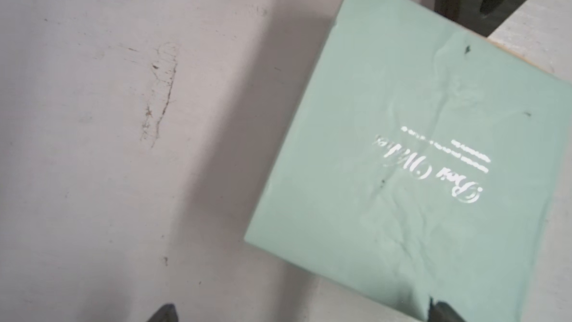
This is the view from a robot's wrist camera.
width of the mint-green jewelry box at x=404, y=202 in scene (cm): 9
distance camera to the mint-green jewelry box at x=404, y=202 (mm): 101
